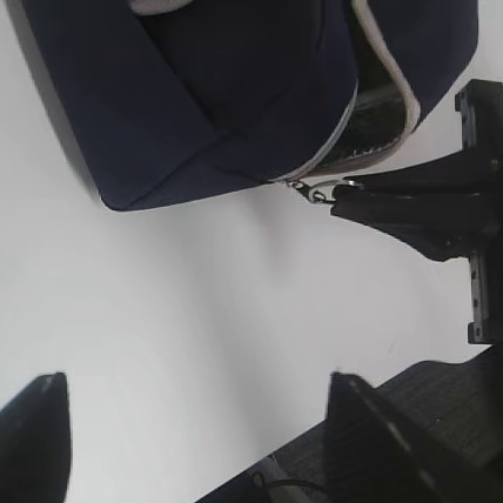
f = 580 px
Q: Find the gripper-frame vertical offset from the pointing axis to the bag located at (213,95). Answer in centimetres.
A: Go 4.7 cm up.
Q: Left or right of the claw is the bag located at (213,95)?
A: That's right.
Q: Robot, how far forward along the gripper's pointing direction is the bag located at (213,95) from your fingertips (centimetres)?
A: 19.6 cm forward.
